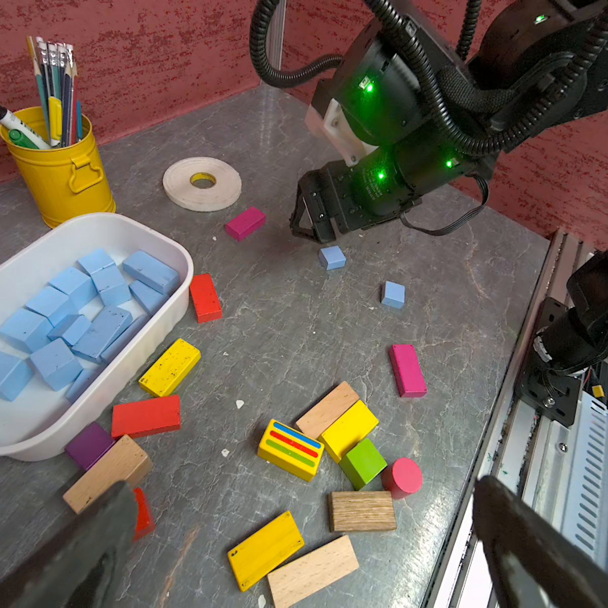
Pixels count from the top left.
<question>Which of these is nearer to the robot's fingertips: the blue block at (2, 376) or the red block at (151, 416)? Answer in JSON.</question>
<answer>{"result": "red block"}</answer>
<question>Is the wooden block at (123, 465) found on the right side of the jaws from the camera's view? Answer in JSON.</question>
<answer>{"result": false}</answer>
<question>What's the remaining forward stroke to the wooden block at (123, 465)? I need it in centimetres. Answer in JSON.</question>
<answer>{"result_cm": 13.8}</answer>
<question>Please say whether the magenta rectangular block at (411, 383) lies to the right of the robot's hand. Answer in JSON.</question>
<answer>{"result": true}</answer>
